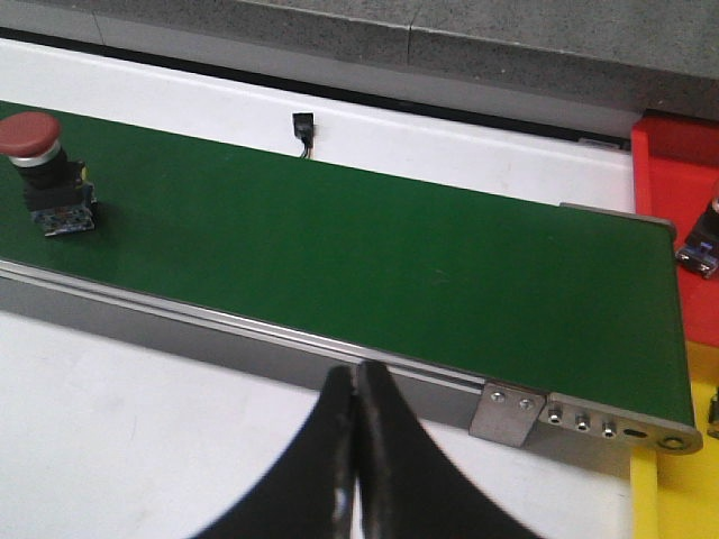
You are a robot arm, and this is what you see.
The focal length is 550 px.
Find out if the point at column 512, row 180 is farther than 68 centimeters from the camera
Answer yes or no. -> no
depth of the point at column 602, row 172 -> ~51.8 centimeters
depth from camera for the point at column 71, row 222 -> ~36.2 centimeters
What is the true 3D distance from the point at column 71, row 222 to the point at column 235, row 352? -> ~13.5 centimeters
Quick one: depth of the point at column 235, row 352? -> ~36.0 centimeters
